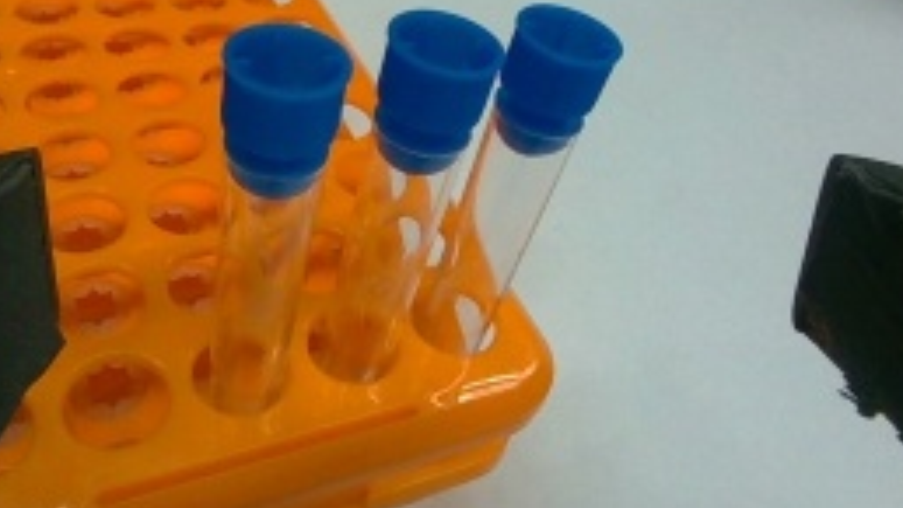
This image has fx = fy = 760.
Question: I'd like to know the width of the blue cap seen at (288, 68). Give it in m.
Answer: 0.014 m

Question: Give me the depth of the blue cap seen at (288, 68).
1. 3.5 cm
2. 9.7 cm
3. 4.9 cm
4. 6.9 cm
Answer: 2. 9.7 cm

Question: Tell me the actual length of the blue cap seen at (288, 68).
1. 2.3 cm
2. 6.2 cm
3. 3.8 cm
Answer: 1. 2.3 cm

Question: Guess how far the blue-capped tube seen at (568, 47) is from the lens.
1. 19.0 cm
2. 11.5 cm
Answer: 2. 11.5 cm

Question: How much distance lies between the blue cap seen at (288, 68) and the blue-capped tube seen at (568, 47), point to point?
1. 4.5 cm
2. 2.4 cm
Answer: 1. 4.5 cm

